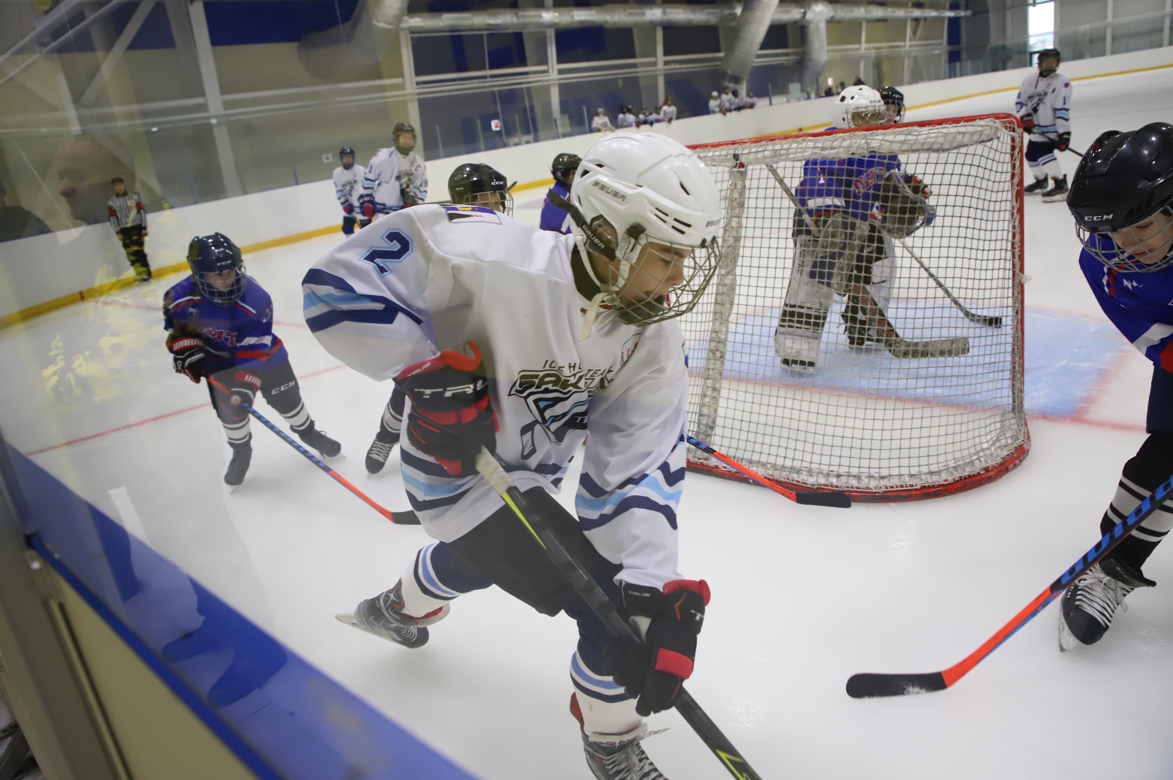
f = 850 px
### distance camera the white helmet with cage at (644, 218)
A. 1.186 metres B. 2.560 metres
A.

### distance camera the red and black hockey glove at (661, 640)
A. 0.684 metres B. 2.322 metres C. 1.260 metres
C.

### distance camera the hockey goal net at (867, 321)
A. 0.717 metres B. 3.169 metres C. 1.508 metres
B.

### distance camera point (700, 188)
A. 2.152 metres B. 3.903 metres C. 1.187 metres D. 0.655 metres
C.

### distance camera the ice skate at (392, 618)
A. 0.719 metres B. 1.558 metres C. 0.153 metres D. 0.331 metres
B.

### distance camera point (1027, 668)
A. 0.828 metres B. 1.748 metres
B.

